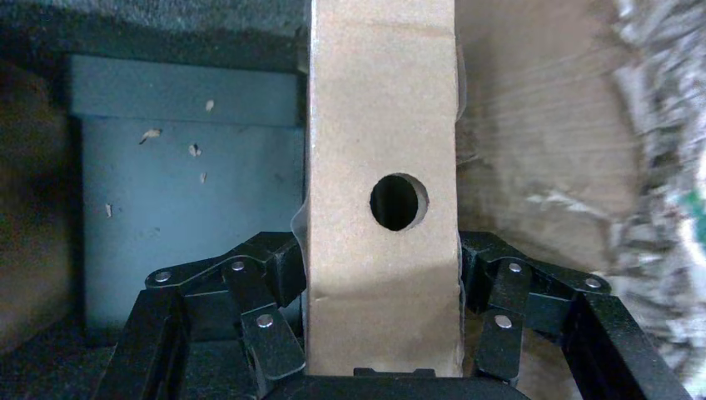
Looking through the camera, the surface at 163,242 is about 29.0 centimetres away.
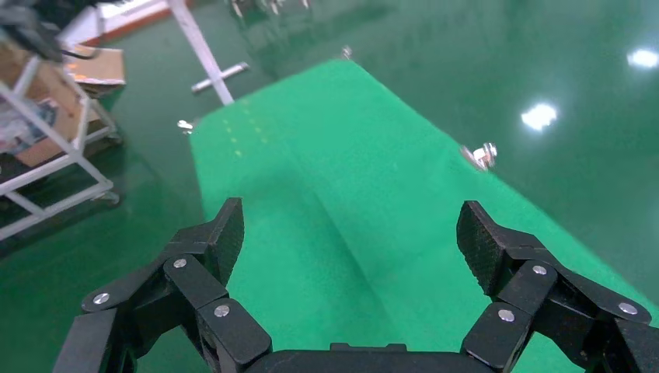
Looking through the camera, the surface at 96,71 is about 325.0 centimetres away.
